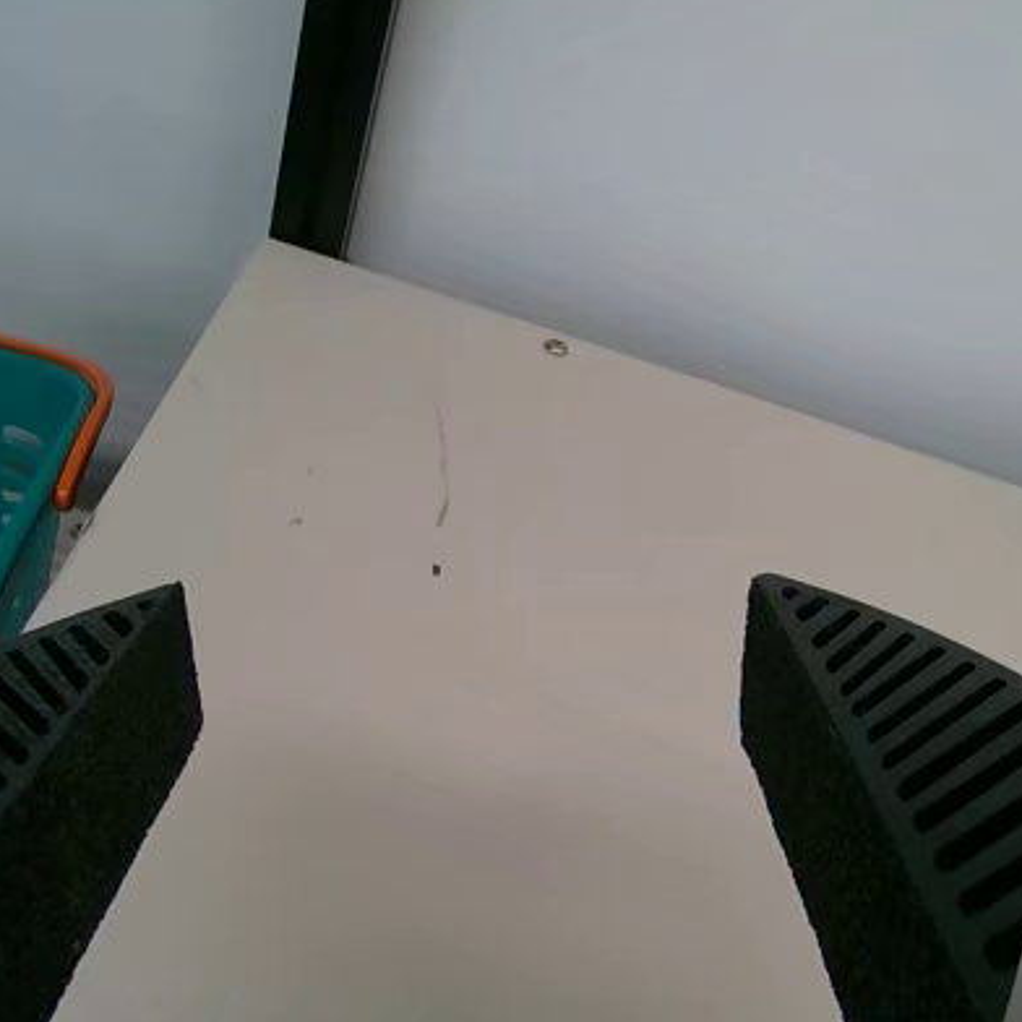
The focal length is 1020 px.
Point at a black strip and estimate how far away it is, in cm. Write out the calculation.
Location: (337, 63)
Edges: (289, 105), (371, 122)
Span in pixels = √((371 − 289)² + (122 − 105)²) = 84 px
True span ≈ 4.1 cm
Depth = focal length × true span ÷ span in pixels = 1020 × 4.1 ÷ 84 = 49.8 cm
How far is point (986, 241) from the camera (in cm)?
58.6
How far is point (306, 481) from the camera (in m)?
0.42
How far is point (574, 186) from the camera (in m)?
0.56
